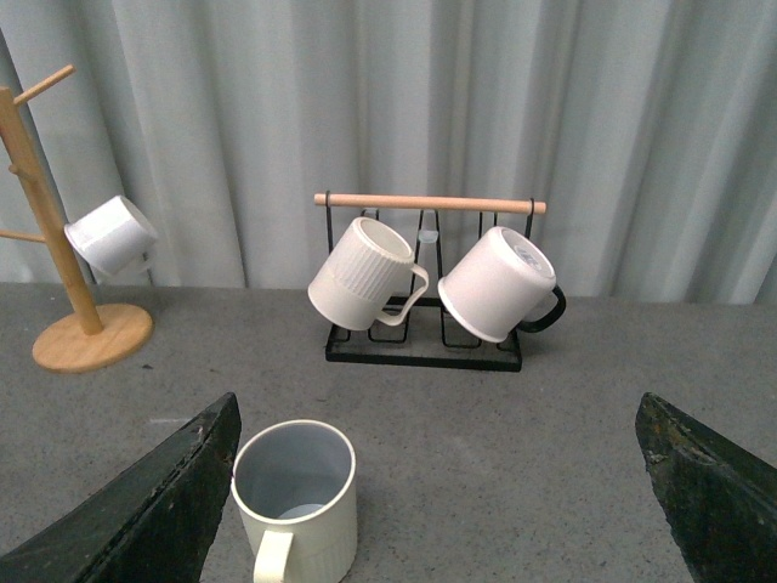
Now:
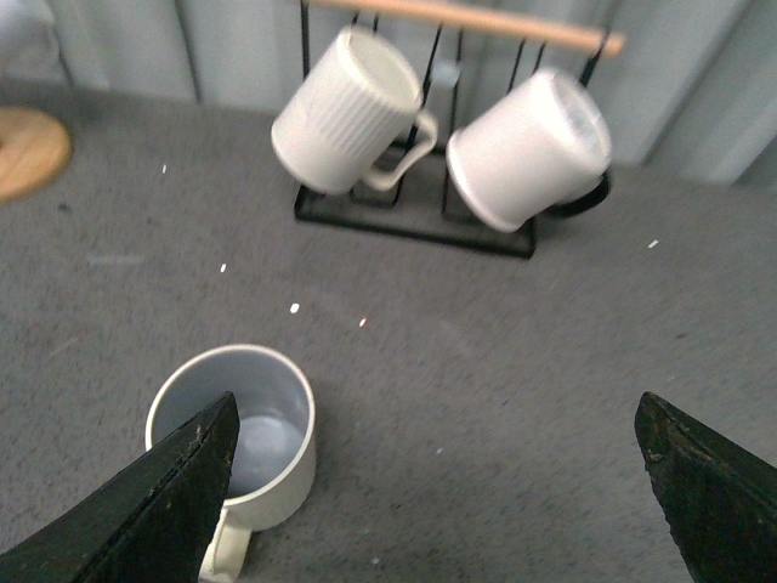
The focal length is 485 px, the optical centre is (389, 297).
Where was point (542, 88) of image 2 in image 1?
[496, 235]
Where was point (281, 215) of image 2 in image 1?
[314, 358]
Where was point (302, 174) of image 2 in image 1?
[331, 318]
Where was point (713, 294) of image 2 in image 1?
[681, 383]
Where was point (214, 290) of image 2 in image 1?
[265, 415]
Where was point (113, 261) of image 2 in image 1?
[184, 401]
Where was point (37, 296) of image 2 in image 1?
[125, 430]
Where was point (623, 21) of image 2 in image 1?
[555, 200]
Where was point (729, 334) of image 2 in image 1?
[701, 411]
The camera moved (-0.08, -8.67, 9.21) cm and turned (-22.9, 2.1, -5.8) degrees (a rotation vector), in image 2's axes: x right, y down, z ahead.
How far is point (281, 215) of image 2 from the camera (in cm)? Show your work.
In image 1: (314, 358)
Lens distortion: small
With the camera's turn undone = (314, 358) rotated by (22.9, -2.1, 5.8) degrees = (297, 151)
Shift in y = 151 - 215 = -64 px
Pixels from centre = 151 - 297 = -146 px
Depth = (focal length * move down - pixels from centre * move ahead) / shift = (485 * (-8.67) - (-146) * 9.21) / (-64) = (-4204.95 - (-1344.66)) / (-64) = -2860.29 / (-64) = 44.7 cm
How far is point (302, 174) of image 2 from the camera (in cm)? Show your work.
In image 1: (331, 318)
Lens distortion: small
With the camera's turn undone = (331, 318) rotated by (22.9, -2.1, 5.8) degrees = (316, 109)
Shift in y = 109 - 174 = -65 px
Pixels from centre = 109 - 297 = -188 px
Depth = (focal length * move down - pixels from centre * move ahead) / shift = (485 * (-8.67) - (-188) * 9.21) / (-65) = (-4204.95 - (-1731.48)) / (-65) = -2473.47 / (-65) = 38.1 cm
